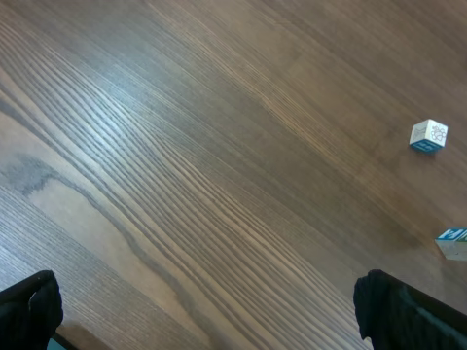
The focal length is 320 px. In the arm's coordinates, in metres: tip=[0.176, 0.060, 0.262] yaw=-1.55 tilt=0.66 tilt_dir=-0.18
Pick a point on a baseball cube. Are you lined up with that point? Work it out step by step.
Baseball cube: pixel (429, 132)
Where the gripper would land if it went straight down: (174, 248)
Error right in the picture ≈ 0.329 m
Error up in the picture ≈ 0.152 m
Picture right, in the arm's axes = (cos(yaw), sin(yaw)) = (cos(-1.55), sin(-1.55)) = (0.021, -1.000)
Picture up, in the arm's axes = (-sin(yaw), cos(yaw)) = (1.000, 0.021)
Move = error right * picture right + error up * picture up = 0.329 * (0.021, -1.000) + 0.152 * (1.000, 0.021) = (0.159, -0.326) m
New position = tip + move = (0.176, 0.060) + (0.159, -0.326) = (0.335, -0.266) m
Length of the move = sqrt(0.159^2 + (-0.326)^2) = 0.363 m
Lined up (within 0.02 m)? 0.363 >= 0.02, so no
